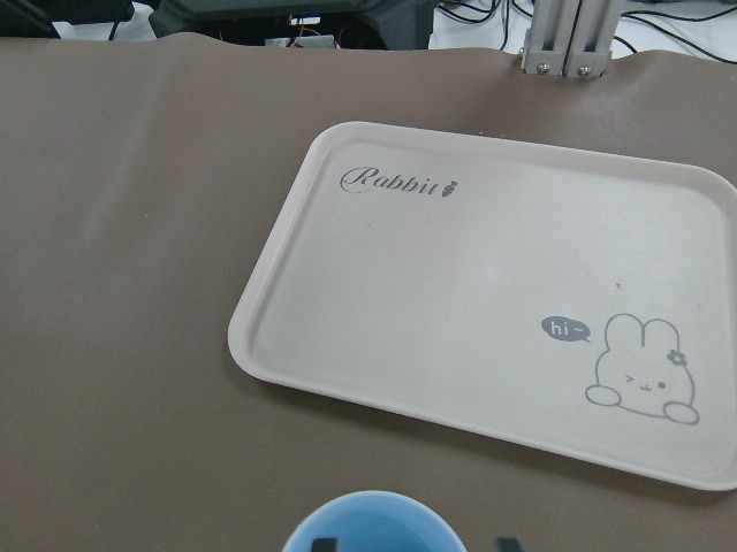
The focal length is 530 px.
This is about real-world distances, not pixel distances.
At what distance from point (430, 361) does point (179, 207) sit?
228 millimetres

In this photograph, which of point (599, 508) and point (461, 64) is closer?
point (599, 508)

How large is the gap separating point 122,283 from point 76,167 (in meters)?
0.136

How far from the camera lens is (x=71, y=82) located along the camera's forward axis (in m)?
0.504

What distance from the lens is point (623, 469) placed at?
27.9 cm

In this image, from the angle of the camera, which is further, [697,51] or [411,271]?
[697,51]

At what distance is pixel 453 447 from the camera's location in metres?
0.298

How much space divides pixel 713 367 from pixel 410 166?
0.240 m

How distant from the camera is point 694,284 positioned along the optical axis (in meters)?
0.336

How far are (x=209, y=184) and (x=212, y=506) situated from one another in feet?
0.783

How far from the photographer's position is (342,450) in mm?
303

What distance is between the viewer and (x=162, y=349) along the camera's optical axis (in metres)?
0.347

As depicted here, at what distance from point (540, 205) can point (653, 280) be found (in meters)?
0.089

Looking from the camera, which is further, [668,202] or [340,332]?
[668,202]

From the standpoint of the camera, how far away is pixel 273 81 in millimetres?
479

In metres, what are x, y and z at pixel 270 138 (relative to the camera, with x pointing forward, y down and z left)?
(0.440, -0.112, 0.083)

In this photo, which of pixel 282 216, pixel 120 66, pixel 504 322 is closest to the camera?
pixel 504 322

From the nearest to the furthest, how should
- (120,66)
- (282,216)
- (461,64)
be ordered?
(282,216) → (461,64) → (120,66)

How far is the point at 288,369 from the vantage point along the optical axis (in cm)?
33.0

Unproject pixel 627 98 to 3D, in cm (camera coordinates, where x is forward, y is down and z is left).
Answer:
(42.8, -14.2, -20.7)

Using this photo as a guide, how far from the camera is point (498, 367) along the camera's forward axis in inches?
12.58

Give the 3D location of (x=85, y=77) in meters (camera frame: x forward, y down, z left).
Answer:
(0.507, -0.188, 0.271)

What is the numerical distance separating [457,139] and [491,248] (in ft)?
0.331
